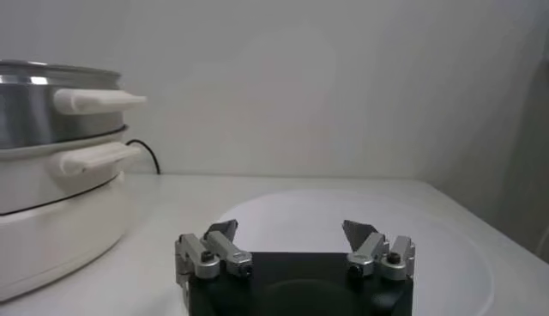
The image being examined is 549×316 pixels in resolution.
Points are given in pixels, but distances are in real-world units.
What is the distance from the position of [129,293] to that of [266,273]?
0.218m

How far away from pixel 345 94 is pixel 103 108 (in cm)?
48.6

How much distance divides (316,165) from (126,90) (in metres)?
0.477

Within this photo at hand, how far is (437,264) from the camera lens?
0.323 meters

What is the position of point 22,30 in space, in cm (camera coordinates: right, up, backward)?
(-57.5, 28.9, -63.0)

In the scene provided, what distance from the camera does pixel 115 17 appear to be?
1.994 feet

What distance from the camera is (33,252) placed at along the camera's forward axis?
0.265 meters

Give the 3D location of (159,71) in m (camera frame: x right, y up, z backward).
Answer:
(-0.267, 0.198, -0.633)

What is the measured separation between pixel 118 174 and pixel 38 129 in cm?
13.1

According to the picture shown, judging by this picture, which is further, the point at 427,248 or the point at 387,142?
the point at 387,142

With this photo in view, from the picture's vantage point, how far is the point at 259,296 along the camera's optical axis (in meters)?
0.125

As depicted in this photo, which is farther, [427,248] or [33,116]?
[427,248]

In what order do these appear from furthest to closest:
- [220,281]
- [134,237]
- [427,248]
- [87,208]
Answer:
[134,237]
[427,248]
[87,208]
[220,281]

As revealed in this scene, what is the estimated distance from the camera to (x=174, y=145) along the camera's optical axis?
26.27 inches

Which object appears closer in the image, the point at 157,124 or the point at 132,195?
the point at 132,195

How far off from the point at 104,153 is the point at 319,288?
26.8 cm

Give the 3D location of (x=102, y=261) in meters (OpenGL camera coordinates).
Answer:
(-0.211, -0.123, -0.335)

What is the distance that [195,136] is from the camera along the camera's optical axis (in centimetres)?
66.0

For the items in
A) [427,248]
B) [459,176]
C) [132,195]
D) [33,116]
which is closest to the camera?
[33,116]

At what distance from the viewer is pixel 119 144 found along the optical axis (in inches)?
13.00

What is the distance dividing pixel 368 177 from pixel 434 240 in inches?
12.66

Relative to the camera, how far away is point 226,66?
0.621 meters

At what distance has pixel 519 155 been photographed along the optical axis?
2.148 feet
